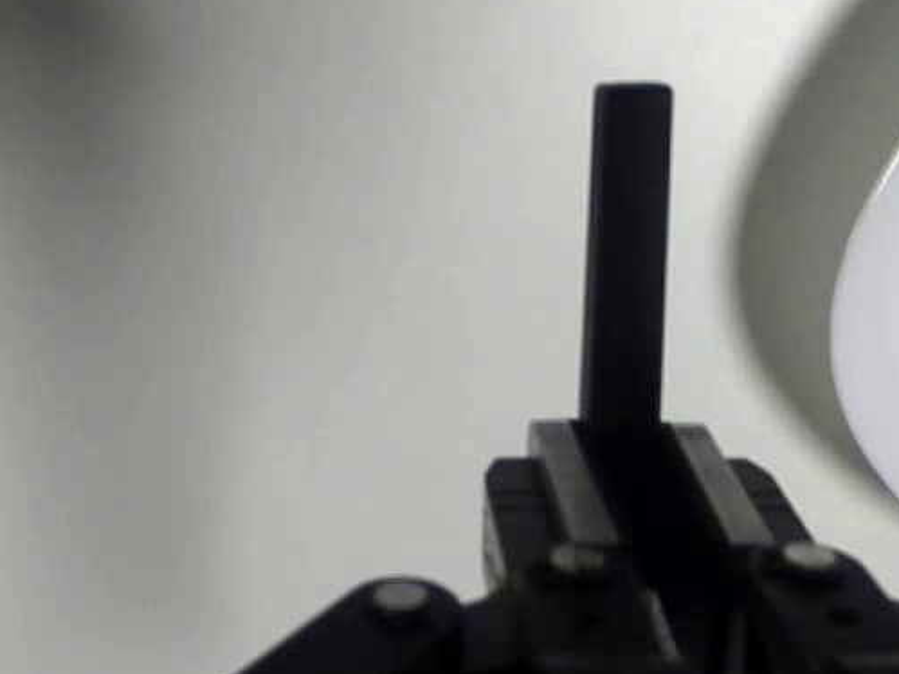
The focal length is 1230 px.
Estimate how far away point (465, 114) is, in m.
0.313
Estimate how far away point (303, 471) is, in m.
0.351
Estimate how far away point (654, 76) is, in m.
0.312
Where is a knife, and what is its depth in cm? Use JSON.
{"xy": [626, 251], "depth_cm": 16.3}
